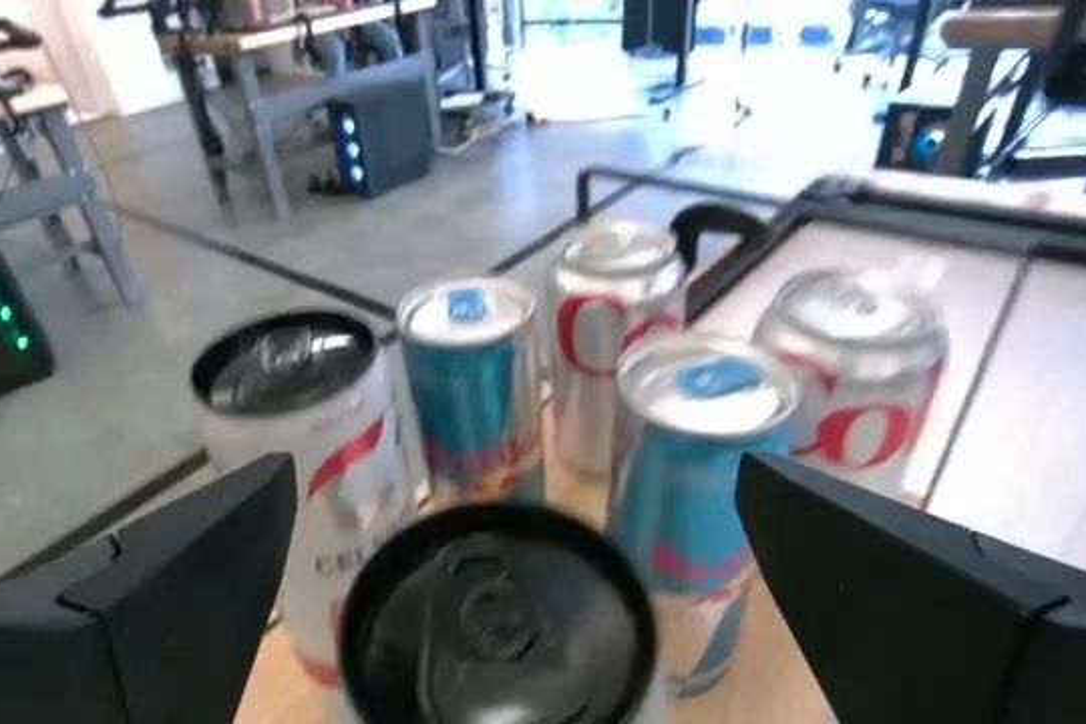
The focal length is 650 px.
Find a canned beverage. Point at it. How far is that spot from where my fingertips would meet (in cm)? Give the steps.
Where the fingertips would meet: at (517, 483), depth ≈ 11.0 cm
Canned beverage: at (465, 318), depth ≈ 24.1 cm
Ahead = object depth − fingertip depth = 24.1 − 11.0 = 13.1 cm
Right of the fingertips ≈ -0.7 cm
Down from the fingertips ≈ -3.8 cm
Total distance = √(ahead² + right² + down²) = √(13.1² + (-0.7)² + (-3.8)²) = 13.7 cm
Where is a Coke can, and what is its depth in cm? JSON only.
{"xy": [849, 328], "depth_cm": 22.7}
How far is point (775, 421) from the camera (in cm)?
17.7
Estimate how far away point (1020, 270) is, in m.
0.559
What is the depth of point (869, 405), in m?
0.227
